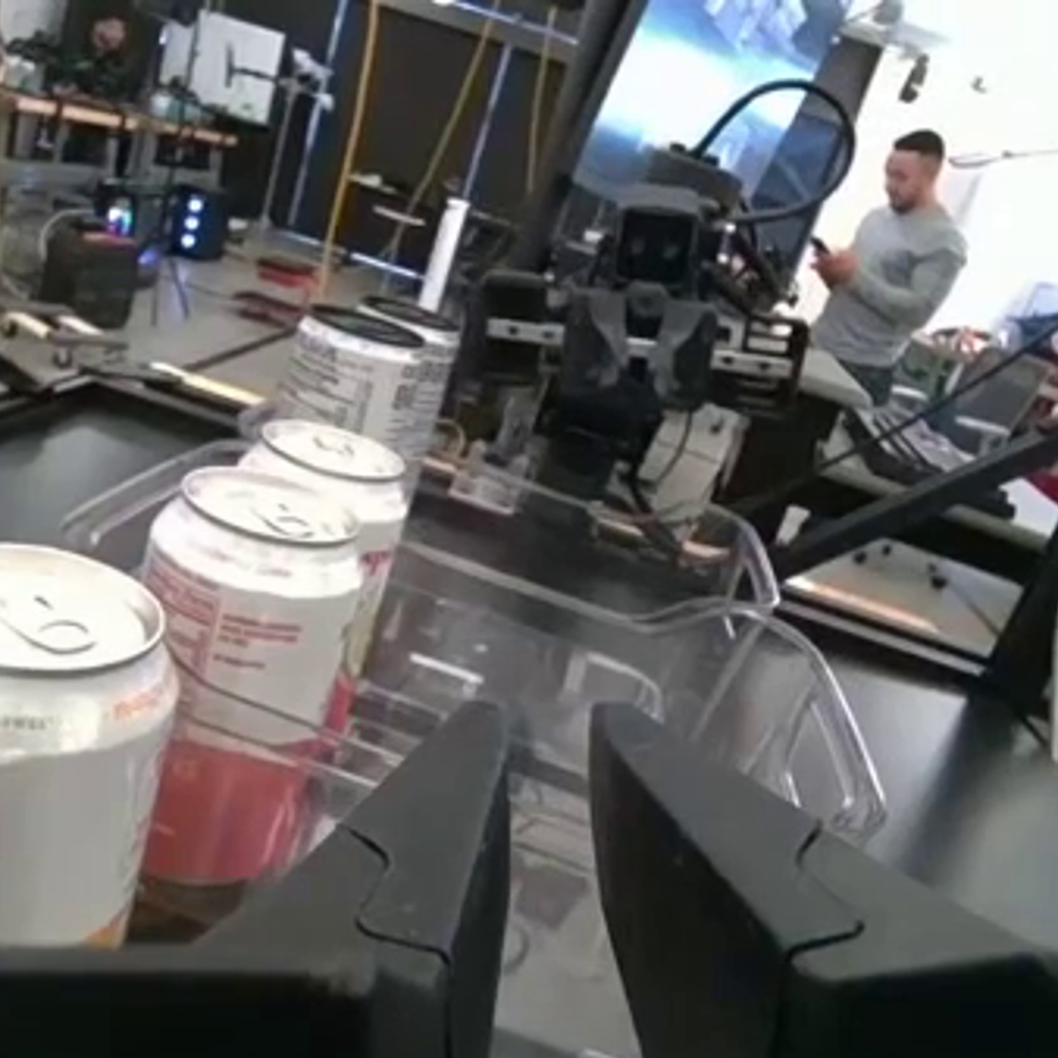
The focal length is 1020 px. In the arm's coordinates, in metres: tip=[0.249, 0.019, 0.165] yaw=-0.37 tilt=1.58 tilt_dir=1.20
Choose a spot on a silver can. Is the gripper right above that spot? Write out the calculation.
Silver can: pixel (255, 574)
Going straight down, the gripper lands: below the picture
Offset right in the picture: about -0.058 m
Offset up in the picture: about 0.178 m
Picture right, in the arm's axes = (cos(yaw), sin(yaw)) = (cos(-0.37), sin(-0.37)) = (0.932, -0.362)
Picture up, in the arm's axes = (-sin(yaw), cos(yaw)) = (0.362, 0.932)
Move = offset right * picture right + offset up * picture up = -0.058 * (0.932, -0.362) + 0.178 * (0.362, 0.932) = (0.010, 0.187) m
New position = tip + move = (0.249, 0.019) + (0.010, 0.187) = (0.259, 0.206) m
Distance to move = sqrt(0.010^2 + 0.187^2) = 0.187 m
Lined up (within 0.02 m)? 0.187 >= 0.02, so no
